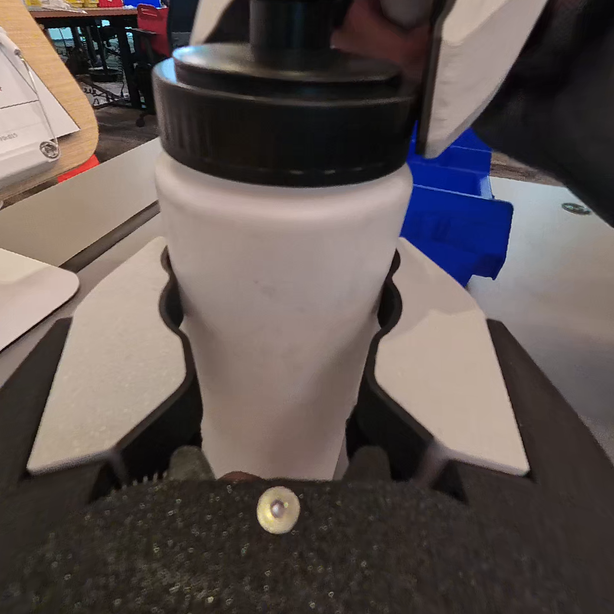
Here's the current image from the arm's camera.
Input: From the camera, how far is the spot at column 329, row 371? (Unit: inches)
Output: 4.4 in
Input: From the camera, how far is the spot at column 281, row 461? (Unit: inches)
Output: 5.3 in
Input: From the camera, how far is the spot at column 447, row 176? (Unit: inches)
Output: 17.7 in
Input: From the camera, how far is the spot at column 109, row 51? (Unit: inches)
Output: 155.3 in
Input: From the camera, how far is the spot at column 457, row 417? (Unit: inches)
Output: 2.8 in
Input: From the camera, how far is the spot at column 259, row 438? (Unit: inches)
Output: 5.0 in
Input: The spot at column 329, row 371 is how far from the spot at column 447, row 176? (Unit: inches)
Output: 16.8 in
